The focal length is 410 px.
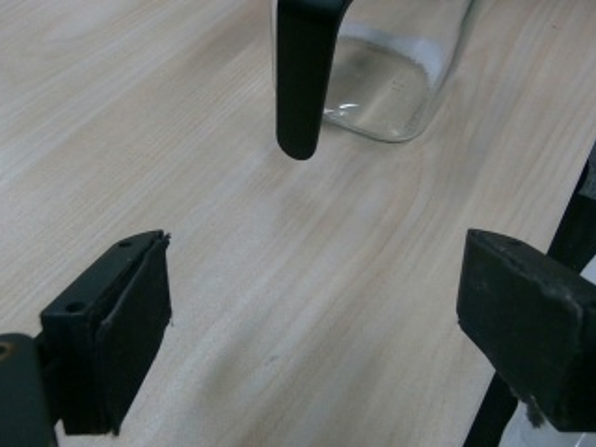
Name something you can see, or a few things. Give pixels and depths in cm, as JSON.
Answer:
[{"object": "jar", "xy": [392, 75], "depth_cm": 19.8}]

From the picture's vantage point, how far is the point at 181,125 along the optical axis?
18.1 centimetres

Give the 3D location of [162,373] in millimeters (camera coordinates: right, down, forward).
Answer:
(-43, 48, 126)

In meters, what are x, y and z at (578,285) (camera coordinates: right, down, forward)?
(0.048, 0.011, 0.071)

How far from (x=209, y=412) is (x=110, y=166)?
0.355ft

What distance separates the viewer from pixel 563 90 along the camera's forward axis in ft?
0.64

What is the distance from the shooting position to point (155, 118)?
18.3 cm

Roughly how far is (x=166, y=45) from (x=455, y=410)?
20.9cm

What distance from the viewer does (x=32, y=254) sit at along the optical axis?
14.7cm

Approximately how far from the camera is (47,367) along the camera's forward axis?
0.201 ft

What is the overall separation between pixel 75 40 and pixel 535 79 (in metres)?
0.24

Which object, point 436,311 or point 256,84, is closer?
point 436,311

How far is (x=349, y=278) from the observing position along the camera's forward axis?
0.14 m

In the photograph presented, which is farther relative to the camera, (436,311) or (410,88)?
(410,88)

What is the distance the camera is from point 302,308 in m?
0.14

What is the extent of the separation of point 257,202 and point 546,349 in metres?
0.11

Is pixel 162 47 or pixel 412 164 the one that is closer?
pixel 412 164

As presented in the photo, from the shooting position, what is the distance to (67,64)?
20.3cm
